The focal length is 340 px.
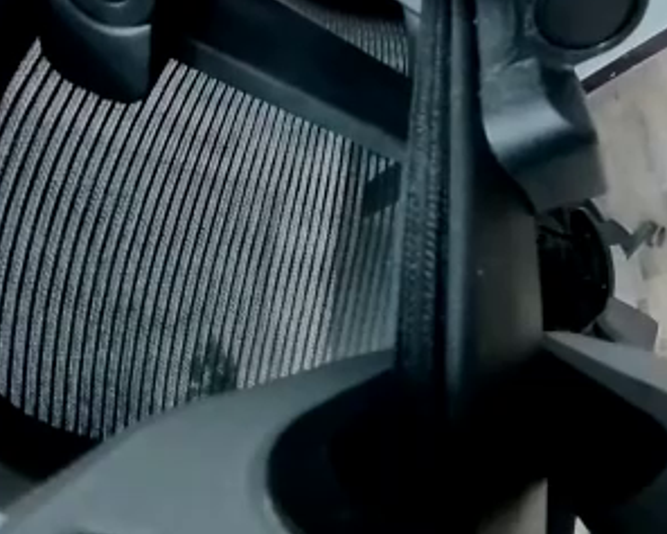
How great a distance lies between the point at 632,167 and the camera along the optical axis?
2.196ft

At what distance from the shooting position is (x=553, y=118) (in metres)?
0.071

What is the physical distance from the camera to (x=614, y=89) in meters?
0.702

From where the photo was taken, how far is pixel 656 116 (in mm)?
575

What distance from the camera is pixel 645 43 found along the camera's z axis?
53.3cm

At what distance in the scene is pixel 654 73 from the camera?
0.561 metres

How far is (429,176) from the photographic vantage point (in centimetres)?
8.1

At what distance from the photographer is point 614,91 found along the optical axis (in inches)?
27.67
